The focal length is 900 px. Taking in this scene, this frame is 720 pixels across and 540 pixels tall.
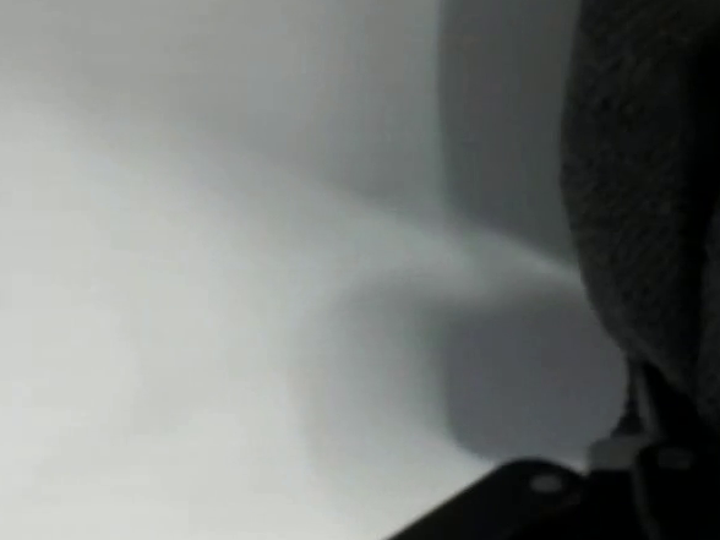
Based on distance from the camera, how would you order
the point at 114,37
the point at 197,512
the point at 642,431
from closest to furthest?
the point at 642,431
the point at 114,37
the point at 197,512

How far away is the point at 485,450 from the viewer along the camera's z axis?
212 millimetres

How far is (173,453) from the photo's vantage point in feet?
0.736

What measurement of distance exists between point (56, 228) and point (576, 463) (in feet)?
0.419

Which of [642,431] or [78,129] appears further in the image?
[78,129]

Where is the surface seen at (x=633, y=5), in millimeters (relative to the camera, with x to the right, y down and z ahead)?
(45, -44, 147)

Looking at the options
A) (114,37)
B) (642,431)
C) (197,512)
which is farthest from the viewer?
(197,512)

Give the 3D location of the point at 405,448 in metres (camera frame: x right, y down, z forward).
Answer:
(0.011, 0.043, 0.214)

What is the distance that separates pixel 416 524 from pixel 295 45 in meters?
0.109

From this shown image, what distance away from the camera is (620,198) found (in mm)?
151

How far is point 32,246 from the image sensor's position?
0.212 metres

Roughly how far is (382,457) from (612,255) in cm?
8.8

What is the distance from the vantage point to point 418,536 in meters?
0.108

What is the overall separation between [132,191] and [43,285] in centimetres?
3.2

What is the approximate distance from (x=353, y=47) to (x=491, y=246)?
5.0 cm

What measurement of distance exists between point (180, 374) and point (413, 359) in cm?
5.4

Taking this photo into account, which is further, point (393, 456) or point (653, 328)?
point (393, 456)

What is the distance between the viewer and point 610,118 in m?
0.151

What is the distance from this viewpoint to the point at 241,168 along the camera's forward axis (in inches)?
7.77

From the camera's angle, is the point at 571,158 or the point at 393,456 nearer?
the point at 571,158

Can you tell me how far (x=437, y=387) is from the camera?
0.683 ft

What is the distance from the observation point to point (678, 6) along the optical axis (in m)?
0.144

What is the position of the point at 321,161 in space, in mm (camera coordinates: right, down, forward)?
(-7, -23, 194)
